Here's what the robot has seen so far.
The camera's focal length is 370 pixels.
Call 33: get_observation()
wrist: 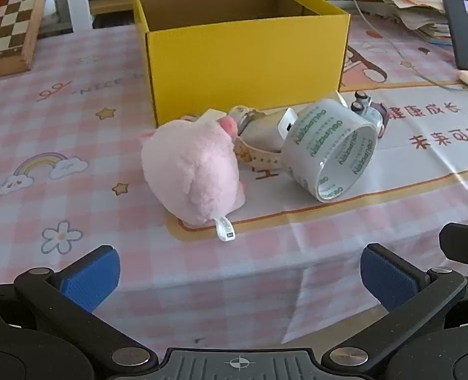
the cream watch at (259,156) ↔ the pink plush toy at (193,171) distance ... 96 mm
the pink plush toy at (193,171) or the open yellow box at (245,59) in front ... The pink plush toy
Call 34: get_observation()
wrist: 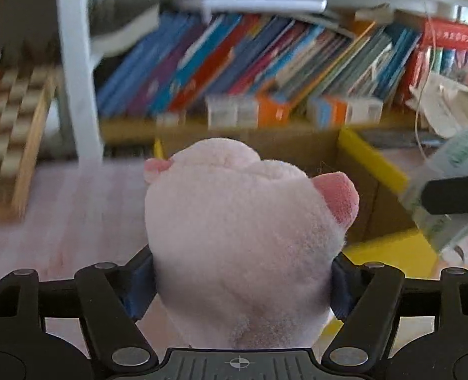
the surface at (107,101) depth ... 635 mm
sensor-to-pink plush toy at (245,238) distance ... 111 mm
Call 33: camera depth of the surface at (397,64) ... 559 mm
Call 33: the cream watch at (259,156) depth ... 349 mm
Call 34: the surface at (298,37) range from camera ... 626 mm
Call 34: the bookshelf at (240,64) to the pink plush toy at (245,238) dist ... 580 mm
